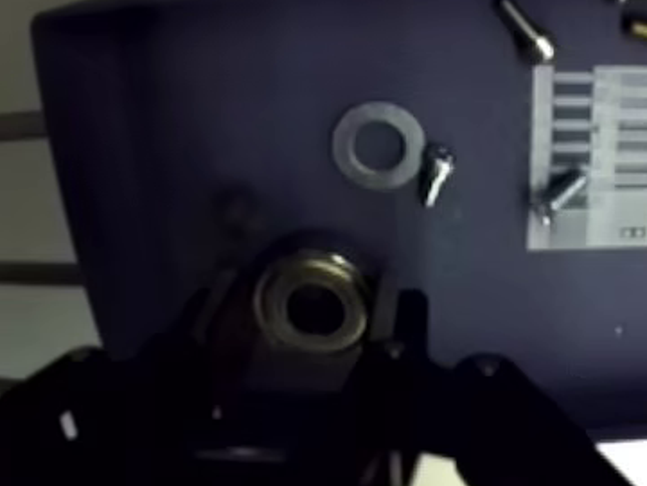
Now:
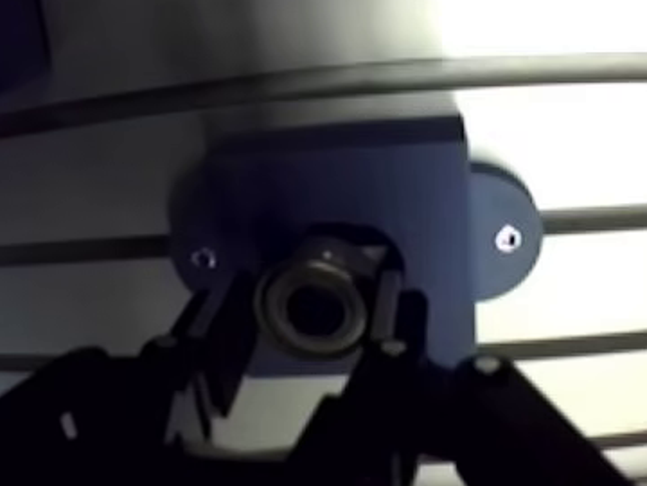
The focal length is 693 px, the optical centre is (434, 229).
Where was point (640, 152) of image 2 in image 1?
out of view
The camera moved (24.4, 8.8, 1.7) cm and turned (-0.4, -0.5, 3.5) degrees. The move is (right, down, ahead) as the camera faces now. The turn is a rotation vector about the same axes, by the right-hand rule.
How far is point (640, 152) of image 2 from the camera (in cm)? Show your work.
In image 1: out of view, so can't triangulate
Depth ≈ 21.0 cm
